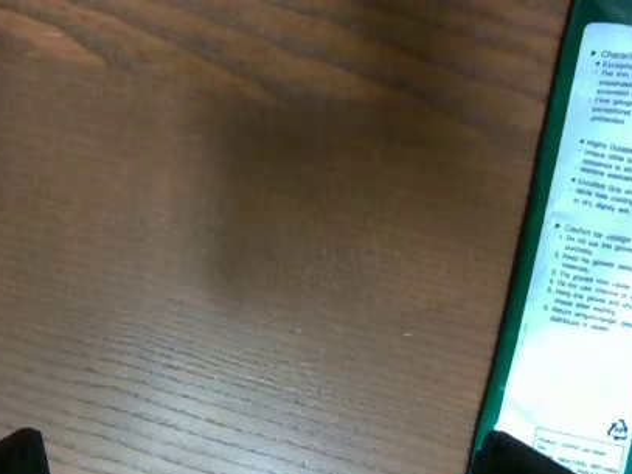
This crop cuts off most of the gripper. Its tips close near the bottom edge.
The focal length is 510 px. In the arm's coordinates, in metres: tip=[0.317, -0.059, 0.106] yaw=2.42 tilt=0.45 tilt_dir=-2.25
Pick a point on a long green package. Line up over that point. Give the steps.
Long green package: pixel (618, 389)
Where the gripper would land: (258, 360)
Gap right in the picture ≈ 0.138 m
Gap up in the picture ≈ -0.006 m
Picture right, in the arm's axes = (cos(yaw), sin(yaw)) = (cos(2.42), sin(2.42)) = (-0.751, 0.661)
Picture up, in the arm's axes = (-sin(yaw), cos(yaw)) = (-0.661, -0.751)
Move = gap right × picture right + gap up × picture up = 0.138 × (-0.751, 0.661) + (-0.006) × (-0.661, -0.751) = (-0.100, 0.096) m
New position = tip + move = (0.317, -0.059) + (-0.100, 0.096) = (0.217, 0.037) m
Distance to move = √((-0.100)² + 0.096²) = 0.139 m
Lined up to begin with (within 0.02 m)? 0.139 ≥ 0.02, so no
